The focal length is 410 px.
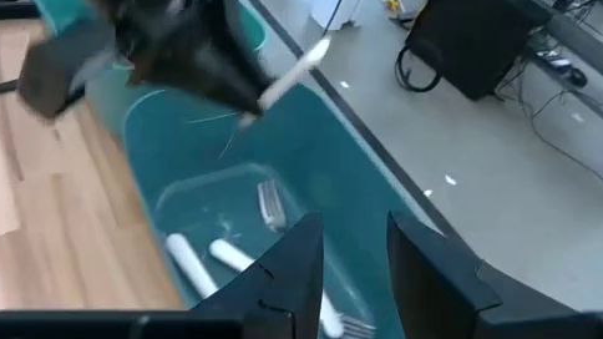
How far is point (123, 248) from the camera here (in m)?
0.373

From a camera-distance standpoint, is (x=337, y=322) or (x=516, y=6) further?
(x=516, y=6)

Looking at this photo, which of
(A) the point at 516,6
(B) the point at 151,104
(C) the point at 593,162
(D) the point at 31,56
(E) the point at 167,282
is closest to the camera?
(D) the point at 31,56

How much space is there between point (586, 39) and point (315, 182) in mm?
2316

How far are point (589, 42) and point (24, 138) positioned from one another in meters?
2.509

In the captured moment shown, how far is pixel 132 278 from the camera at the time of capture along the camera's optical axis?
358 mm

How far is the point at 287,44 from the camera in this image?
86.94 inches

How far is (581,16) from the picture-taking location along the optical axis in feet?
8.287

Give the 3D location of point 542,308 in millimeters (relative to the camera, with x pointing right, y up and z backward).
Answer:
(35, -20, -57)

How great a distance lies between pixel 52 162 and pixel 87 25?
0.914 ft

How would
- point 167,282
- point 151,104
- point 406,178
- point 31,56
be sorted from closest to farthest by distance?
point 31,56, point 151,104, point 167,282, point 406,178

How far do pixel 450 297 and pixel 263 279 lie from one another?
0.101 ft

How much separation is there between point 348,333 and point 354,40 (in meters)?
2.267

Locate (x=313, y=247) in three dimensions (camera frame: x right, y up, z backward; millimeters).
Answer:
(3, -16, -82)

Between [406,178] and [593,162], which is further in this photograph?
[593,162]

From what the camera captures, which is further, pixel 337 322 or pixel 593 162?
pixel 593 162

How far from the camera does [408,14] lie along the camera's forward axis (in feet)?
9.391

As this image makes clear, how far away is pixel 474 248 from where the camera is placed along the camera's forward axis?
1644 millimetres

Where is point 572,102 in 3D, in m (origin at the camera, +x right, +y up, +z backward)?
(1.917, 0.470, -2.731)

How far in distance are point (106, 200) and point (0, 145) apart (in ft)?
0.387

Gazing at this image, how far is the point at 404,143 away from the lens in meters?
1.937

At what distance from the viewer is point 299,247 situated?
81mm

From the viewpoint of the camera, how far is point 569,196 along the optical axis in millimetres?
2060
